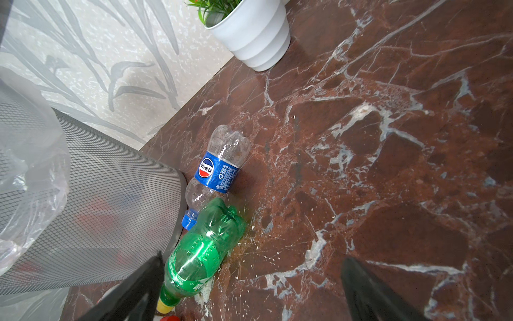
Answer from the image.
sideways + vertical offset from gripper axis to the white flower pot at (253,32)
Answer:
11 mm to the right, 129 mm up.
How far laterally do the gripper fingers have to travel to be aligned with the green bottle at (193,263)?
Answer:
66 mm to the left.
Left or right of the claw is the blue-labelled bottle at (228,147)?
Answer:
Left.
What's the camera depth reading for the white flower pot?
Answer:
278 mm.
What's the forward offset of the green bottle at (193,263) from the fingertips along the tool axis?
Answer:
82 mm.
if the hand moves 350 mm straight ahead, does it still fall short of the blue-labelled bottle at (228,147)
Return a boolean.
Answer:
False
